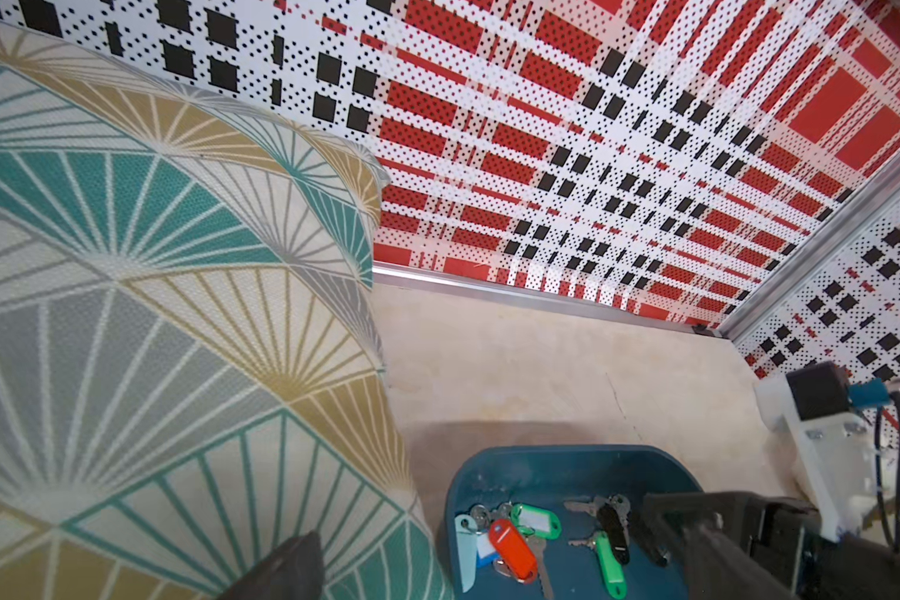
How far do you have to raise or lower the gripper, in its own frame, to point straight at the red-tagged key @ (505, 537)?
Down by 19 centimetres.
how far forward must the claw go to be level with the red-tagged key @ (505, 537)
15 centimetres.
